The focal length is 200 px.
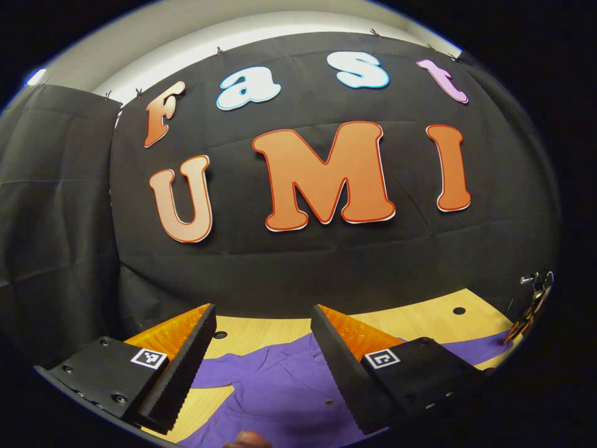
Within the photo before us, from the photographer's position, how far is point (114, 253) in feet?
2.312

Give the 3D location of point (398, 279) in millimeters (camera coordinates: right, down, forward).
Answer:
(363, 214, 621)

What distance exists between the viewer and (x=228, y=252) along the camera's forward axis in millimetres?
665

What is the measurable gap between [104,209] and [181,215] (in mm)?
547

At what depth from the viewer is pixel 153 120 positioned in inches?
25.78

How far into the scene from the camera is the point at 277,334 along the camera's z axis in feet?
1.974

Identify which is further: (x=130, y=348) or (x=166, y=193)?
(x=166, y=193)

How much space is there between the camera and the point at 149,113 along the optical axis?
65.2 centimetres

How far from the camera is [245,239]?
2.120ft

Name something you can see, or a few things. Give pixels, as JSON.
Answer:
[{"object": "wooden table", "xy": [425, 318]}]

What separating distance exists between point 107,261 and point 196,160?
76.3 centimetres

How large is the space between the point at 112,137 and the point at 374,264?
5.030ft

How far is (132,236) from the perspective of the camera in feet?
2.367

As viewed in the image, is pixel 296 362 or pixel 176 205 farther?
pixel 176 205

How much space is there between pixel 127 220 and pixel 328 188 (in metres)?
0.937

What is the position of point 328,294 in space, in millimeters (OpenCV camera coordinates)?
(114, 280, 660)

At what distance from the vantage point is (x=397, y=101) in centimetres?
50.6

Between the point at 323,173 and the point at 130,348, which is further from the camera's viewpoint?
the point at 323,173
